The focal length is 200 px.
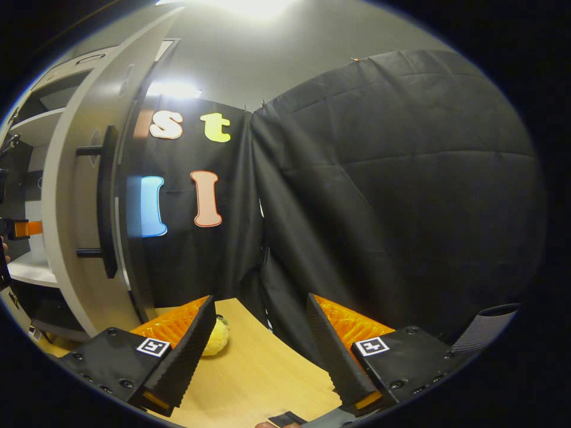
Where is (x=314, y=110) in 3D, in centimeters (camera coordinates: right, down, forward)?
(16.3, -57.8, 81.2)

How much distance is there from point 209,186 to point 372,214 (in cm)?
75.3

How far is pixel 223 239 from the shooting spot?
934 millimetres

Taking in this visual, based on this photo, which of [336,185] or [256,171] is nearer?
[336,185]

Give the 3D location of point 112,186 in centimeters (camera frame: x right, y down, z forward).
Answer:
(-29.9, -5.9, 22.8)

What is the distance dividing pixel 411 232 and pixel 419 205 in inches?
4.08

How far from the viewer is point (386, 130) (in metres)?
0.580

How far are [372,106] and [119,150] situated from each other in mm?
842

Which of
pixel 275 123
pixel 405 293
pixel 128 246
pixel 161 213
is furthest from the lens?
pixel 275 123

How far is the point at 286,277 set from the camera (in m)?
0.980

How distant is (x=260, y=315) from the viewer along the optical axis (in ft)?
3.313

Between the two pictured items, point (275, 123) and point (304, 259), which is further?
point (275, 123)

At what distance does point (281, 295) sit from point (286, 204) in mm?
564

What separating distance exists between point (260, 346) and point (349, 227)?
59.1cm

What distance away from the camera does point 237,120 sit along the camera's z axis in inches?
43.72

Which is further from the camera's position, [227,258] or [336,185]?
[227,258]

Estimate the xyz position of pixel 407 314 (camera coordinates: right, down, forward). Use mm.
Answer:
(483, 422, 517)

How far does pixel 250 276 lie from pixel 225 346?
579mm

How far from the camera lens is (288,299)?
36.65 inches

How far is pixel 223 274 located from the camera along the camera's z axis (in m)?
0.925

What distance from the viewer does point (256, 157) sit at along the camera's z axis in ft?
3.590

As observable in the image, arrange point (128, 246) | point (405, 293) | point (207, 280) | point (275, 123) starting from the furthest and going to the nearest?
1. point (275, 123)
2. point (207, 280)
3. point (405, 293)
4. point (128, 246)

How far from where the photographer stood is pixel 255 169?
1.095 meters
